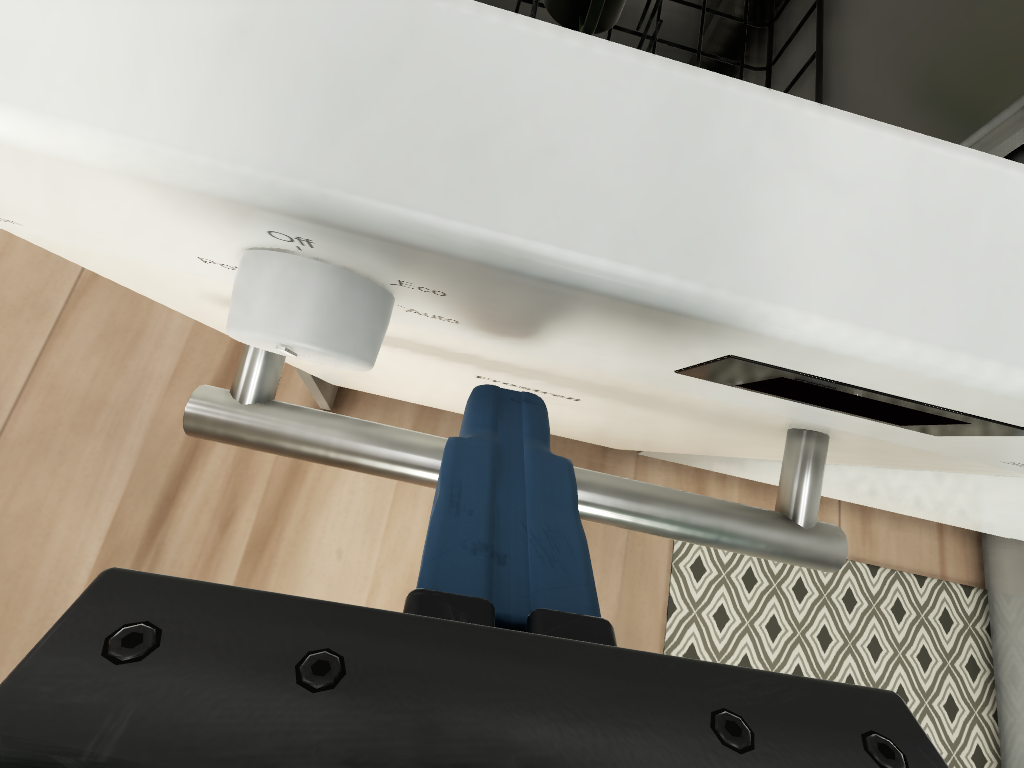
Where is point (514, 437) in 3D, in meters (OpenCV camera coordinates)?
(0.001, 0.012, 0.125)

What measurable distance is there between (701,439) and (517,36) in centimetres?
34.5

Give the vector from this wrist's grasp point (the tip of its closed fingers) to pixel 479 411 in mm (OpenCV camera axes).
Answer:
(-4, -7, -22)

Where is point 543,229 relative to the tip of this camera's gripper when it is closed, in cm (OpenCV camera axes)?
(1.0, -4.3, -4.4)

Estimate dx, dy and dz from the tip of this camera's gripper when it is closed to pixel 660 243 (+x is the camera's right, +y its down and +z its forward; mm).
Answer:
(33, -41, -41)

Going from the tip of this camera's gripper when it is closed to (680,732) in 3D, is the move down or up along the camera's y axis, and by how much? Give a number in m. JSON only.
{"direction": "down", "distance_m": 0.023}

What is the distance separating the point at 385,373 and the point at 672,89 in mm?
358

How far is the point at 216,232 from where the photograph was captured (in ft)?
0.431

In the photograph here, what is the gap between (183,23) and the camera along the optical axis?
105 mm

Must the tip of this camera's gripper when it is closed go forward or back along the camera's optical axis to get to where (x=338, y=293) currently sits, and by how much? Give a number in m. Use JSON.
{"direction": "back", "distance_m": 0.019}

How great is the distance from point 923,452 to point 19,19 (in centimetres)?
32.1

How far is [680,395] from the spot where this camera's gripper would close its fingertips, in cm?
11.5

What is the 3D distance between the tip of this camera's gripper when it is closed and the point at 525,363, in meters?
0.096

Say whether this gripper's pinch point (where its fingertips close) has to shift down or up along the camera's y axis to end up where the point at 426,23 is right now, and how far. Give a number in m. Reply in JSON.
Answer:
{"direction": "up", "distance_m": 0.084}

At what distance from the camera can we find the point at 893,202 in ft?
0.390

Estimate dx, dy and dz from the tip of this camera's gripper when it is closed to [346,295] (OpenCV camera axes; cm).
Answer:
(-3.6, -3.5, -1.8)

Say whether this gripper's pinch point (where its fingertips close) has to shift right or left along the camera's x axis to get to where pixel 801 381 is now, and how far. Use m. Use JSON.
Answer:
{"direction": "right", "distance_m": 0.079}

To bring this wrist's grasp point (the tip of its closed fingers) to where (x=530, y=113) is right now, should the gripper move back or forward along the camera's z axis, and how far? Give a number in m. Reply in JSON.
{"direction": "back", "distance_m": 0.042}

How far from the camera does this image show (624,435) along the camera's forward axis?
0.537m

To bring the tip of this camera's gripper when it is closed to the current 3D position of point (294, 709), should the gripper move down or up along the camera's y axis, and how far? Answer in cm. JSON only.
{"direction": "down", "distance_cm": 1.6}
